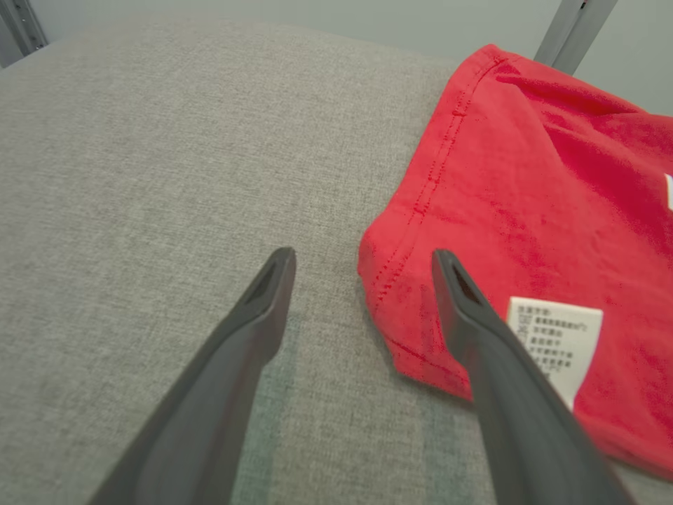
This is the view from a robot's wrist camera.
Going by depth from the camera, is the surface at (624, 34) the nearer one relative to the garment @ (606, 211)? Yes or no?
No

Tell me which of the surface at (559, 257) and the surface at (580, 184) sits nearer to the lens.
The surface at (559, 257)

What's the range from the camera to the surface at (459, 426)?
11.1 centimeters

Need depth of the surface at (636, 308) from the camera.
13.5 centimeters

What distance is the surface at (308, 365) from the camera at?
11.9 centimeters

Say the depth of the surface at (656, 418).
11.4 centimeters

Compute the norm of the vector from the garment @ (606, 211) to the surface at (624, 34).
53.4 centimeters

